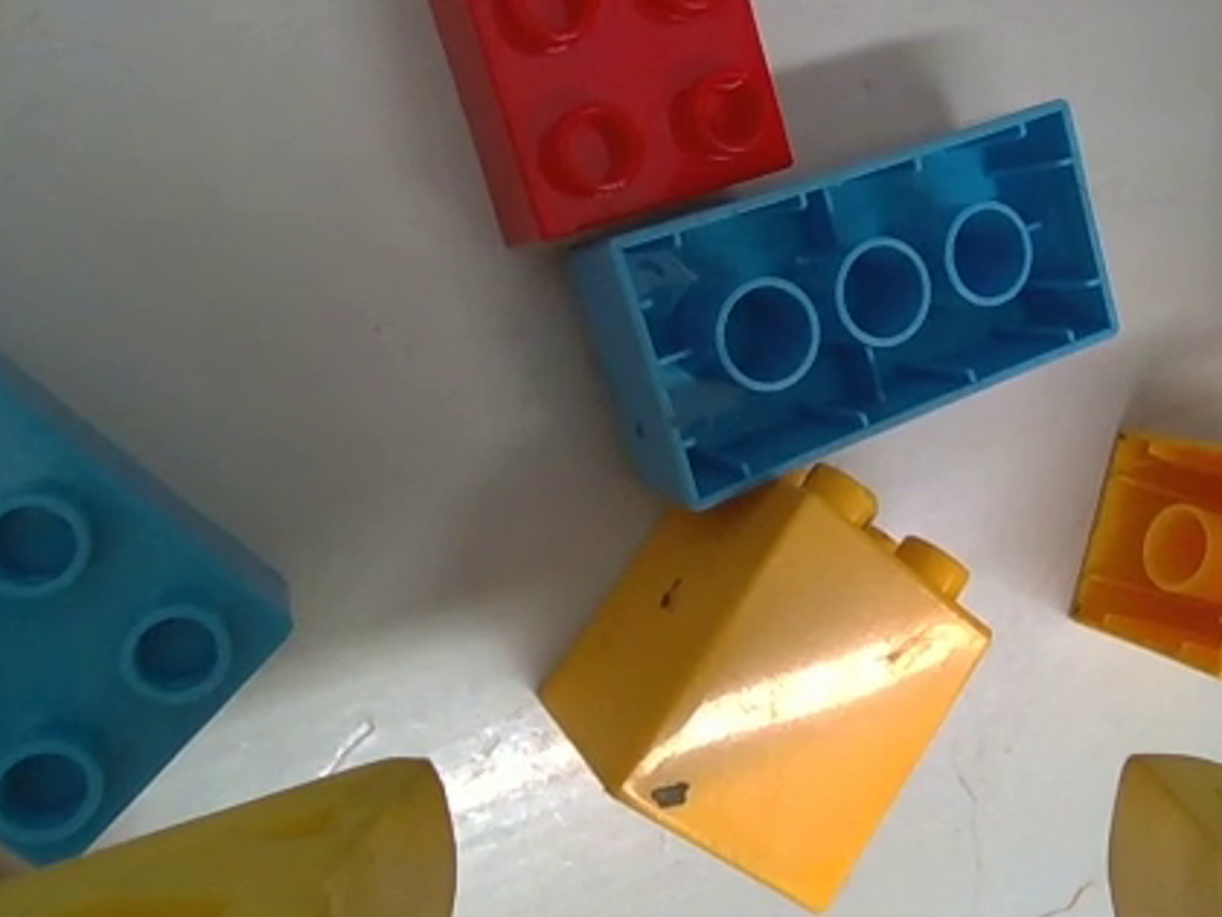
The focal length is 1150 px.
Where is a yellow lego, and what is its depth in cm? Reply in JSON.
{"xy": [775, 656], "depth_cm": 12.4}
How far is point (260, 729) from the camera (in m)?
0.132
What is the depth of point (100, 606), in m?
0.107
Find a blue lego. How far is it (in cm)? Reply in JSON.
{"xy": [775, 327], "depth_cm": 13.5}
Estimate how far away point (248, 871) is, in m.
0.072
